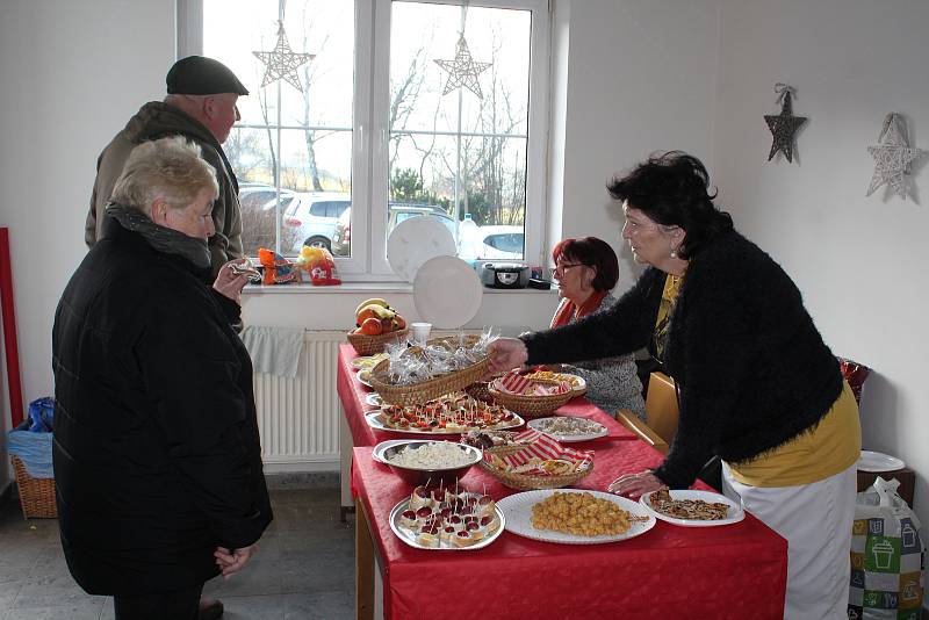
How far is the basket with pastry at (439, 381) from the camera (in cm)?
234.4
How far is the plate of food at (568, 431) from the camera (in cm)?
238.7
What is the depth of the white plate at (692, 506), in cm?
181.2
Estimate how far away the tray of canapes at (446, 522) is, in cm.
168.6
